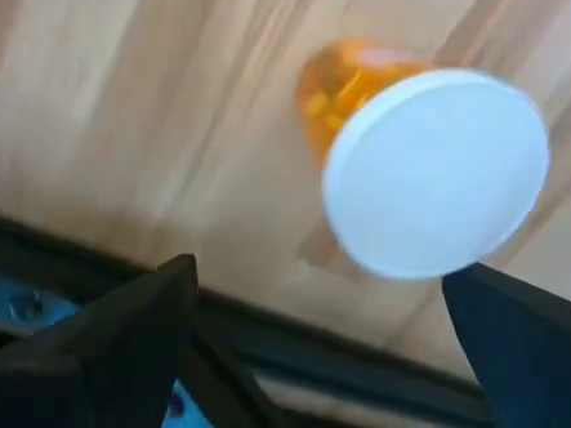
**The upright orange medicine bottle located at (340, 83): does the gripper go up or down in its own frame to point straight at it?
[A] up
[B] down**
[A]

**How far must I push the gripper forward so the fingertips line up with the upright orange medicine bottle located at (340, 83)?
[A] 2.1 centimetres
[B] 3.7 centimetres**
[A]

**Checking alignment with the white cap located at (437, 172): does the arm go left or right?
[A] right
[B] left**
[A]

